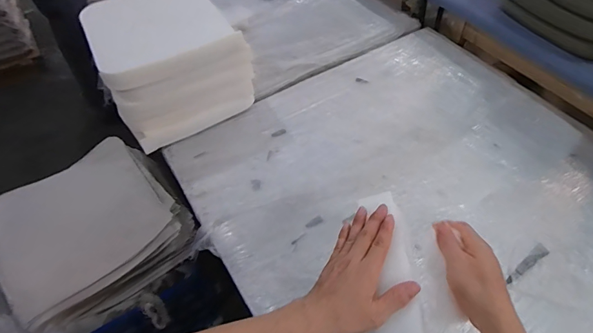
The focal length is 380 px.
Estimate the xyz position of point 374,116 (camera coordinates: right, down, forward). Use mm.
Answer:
(264, -169, 1273)

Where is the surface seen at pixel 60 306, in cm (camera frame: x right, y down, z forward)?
(-66.0, 39.4, 106.6)

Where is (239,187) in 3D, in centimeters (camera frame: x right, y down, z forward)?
(-17.2, 6.5, 115.4)

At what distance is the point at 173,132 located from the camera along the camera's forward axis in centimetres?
125.4

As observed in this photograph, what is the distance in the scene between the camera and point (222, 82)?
4.023ft

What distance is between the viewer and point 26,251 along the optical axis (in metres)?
1.157

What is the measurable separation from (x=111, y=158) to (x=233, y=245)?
0.586m

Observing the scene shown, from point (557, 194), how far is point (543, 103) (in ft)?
1.334

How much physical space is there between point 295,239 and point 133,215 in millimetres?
525

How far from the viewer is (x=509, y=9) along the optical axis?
139.4 cm

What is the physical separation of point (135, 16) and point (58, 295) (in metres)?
0.949

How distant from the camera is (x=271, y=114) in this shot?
4.378ft

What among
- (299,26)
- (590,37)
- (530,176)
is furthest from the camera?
(299,26)

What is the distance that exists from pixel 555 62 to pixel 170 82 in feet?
4.332

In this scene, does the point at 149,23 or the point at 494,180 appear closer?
the point at 494,180

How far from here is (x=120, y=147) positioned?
4.421 ft

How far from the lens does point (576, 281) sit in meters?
0.889

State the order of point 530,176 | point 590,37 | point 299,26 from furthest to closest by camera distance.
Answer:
point 299,26 → point 590,37 → point 530,176

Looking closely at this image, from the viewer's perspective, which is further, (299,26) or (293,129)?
(299,26)

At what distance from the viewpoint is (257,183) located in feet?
3.776

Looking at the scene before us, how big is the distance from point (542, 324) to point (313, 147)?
0.755 metres

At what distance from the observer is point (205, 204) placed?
1118 mm

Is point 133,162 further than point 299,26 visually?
No
